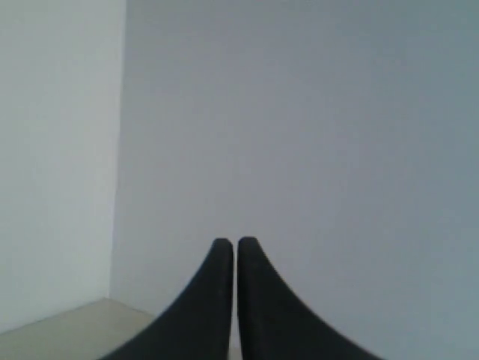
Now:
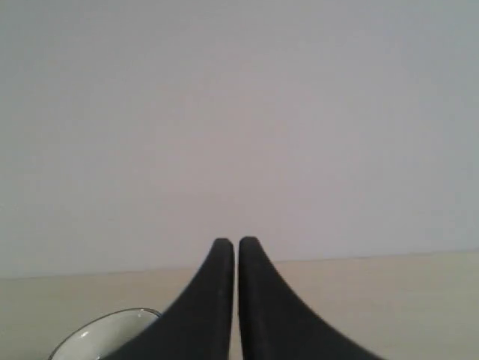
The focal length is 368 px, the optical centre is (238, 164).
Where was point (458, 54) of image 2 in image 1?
out of view
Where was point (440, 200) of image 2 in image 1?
out of view
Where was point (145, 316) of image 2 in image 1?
out of view
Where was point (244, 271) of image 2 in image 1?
on the gripper
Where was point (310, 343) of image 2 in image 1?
on the gripper
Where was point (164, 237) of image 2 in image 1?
hidden
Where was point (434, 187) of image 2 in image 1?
out of view
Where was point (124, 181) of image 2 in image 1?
hidden
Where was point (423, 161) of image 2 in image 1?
out of view
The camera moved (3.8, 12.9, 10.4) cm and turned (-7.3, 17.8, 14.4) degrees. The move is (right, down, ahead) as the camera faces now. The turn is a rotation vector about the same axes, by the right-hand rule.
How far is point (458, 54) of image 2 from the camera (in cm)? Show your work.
In image 1: out of view, so can't triangulate
Depth ~ 54.1 cm
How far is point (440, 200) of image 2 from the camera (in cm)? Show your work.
In image 1: out of view, so can't triangulate
Depth ~ 61.3 cm
